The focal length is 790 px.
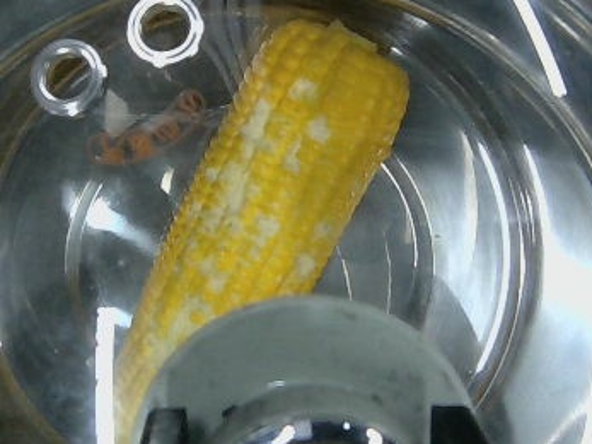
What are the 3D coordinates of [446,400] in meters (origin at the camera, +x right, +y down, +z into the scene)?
(0.029, 0.034, 0.159)

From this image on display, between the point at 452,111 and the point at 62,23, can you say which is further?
the point at 452,111

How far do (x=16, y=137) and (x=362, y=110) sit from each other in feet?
0.352

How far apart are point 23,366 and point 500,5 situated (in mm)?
200

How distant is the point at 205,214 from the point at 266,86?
44mm

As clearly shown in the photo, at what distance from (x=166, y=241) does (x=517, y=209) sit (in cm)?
11.7

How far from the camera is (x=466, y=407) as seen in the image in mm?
157

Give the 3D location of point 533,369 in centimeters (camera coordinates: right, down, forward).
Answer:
(7.9, 4.9, 27.4)

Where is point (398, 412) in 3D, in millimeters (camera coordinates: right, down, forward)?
(19, 36, 154)

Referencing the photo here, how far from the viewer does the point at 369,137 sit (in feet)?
0.767

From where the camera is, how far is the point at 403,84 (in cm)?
24.0

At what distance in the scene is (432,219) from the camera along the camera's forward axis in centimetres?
29.3

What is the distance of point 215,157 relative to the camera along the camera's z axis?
0.806ft

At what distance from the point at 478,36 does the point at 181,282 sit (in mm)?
115

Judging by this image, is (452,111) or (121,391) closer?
(452,111)

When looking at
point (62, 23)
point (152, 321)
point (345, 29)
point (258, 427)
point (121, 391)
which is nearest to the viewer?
point (258, 427)

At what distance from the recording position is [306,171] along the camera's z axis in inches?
9.16

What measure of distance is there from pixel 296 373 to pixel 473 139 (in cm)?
13.7

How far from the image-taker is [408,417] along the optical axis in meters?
0.154

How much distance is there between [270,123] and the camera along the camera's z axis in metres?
0.232

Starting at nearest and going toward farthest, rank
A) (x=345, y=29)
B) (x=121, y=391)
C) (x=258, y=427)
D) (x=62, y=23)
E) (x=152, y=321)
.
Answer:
(x=258, y=427), (x=62, y=23), (x=345, y=29), (x=152, y=321), (x=121, y=391)

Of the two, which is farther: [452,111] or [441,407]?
[452,111]

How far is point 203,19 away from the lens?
21.4 cm
